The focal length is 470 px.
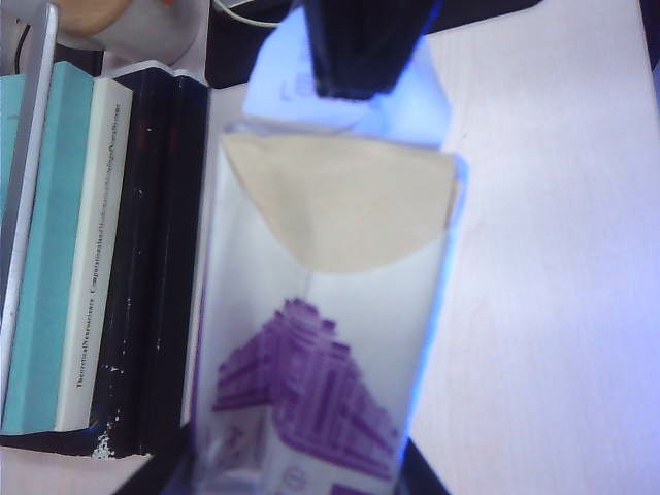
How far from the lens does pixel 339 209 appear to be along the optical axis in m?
0.080

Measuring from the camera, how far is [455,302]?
11.22 inches

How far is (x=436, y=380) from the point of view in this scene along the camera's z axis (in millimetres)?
280

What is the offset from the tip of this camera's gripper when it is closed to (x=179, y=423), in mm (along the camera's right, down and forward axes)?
(-107, 90, 249)

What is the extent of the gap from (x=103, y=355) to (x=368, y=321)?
30.3cm

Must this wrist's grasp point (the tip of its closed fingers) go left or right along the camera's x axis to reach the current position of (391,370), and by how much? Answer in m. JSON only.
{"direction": "right", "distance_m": 0.018}

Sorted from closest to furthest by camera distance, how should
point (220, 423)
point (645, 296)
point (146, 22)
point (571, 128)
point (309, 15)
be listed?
point (309, 15) < point (220, 423) < point (645, 296) < point (571, 128) < point (146, 22)

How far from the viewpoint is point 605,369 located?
0.809 feet

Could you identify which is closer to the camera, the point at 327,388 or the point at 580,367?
the point at 327,388

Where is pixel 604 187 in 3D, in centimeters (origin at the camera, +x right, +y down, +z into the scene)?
(14.9, -3.5, 26.5)

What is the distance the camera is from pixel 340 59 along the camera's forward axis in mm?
65

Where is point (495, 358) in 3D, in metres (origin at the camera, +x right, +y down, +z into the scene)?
(0.090, 0.063, 0.269)

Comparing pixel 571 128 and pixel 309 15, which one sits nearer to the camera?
pixel 309 15

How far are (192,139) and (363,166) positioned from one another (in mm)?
333

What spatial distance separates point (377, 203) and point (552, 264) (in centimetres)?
22.1

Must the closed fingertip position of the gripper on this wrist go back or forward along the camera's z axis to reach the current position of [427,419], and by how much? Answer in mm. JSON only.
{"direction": "forward", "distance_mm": 183}

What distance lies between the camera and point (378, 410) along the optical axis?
0.080 metres

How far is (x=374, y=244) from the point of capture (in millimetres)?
79

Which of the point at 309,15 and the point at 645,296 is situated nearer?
the point at 309,15

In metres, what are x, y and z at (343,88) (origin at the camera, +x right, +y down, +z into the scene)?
(0.001, -0.023, 0.068)

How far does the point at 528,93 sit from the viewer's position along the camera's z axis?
293 mm

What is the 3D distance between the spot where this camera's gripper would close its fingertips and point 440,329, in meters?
0.204

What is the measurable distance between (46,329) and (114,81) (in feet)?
0.612

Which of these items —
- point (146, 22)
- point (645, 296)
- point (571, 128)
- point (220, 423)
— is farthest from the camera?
point (146, 22)

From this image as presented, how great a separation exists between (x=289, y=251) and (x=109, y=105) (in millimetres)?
331

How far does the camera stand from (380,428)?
8.0 centimetres

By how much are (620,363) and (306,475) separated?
0.737 ft
